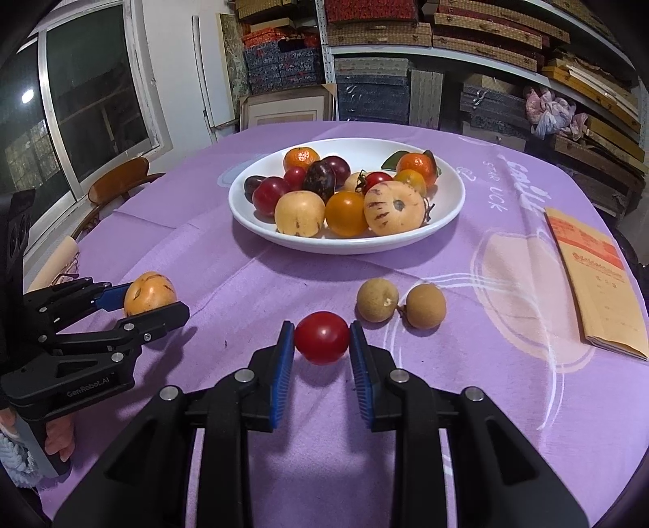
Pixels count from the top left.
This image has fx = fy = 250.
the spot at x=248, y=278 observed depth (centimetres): 20
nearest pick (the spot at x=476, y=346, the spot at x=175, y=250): spot at x=476, y=346
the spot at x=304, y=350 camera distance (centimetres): 11
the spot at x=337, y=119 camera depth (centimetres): 122
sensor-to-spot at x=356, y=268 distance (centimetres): 20
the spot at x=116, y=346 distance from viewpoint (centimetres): 10
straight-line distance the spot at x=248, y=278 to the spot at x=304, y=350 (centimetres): 11
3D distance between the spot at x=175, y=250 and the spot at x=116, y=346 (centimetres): 17
